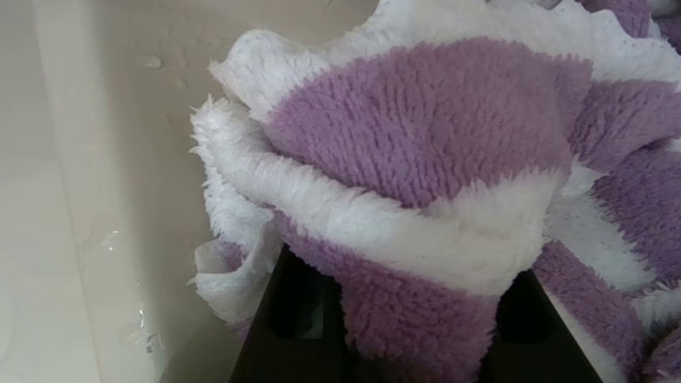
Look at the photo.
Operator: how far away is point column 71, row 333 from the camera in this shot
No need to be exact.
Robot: Around 188 millimetres
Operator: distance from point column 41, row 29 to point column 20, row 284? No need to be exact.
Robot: Around 100 millimetres
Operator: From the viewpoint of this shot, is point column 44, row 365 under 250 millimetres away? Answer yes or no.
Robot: Yes
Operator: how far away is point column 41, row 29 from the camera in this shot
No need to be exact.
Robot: Around 199 millimetres
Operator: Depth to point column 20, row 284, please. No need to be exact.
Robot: Around 198 millimetres
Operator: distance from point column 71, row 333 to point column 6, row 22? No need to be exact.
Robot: Around 130 millimetres
